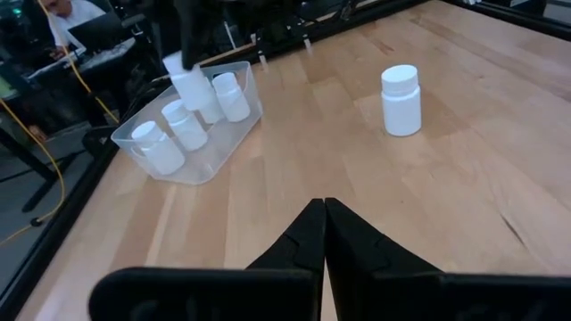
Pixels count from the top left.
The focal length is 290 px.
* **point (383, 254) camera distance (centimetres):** 6
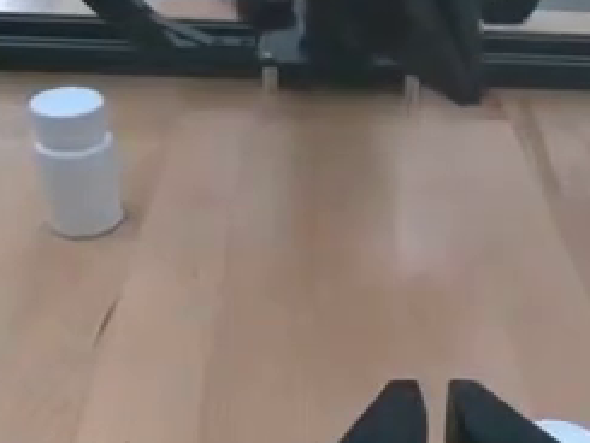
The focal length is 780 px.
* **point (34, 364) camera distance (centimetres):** 35
